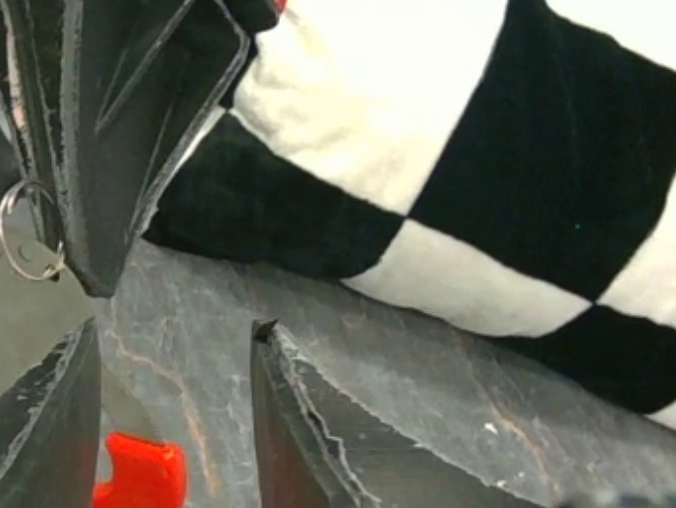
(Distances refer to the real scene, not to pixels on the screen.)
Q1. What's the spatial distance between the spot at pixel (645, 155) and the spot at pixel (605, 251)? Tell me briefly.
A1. Roughly 0.064 meters in a straight line.

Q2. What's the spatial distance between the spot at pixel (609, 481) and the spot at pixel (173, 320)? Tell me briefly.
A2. Roughly 0.346 meters in a straight line.

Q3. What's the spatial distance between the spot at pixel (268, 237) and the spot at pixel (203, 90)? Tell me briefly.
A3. Roughly 0.365 meters in a straight line.

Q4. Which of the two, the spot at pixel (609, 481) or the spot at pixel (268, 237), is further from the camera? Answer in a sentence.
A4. The spot at pixel (609, 481) is farther.

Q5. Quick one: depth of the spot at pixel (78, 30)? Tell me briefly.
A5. About 0.181 meters from the camera.

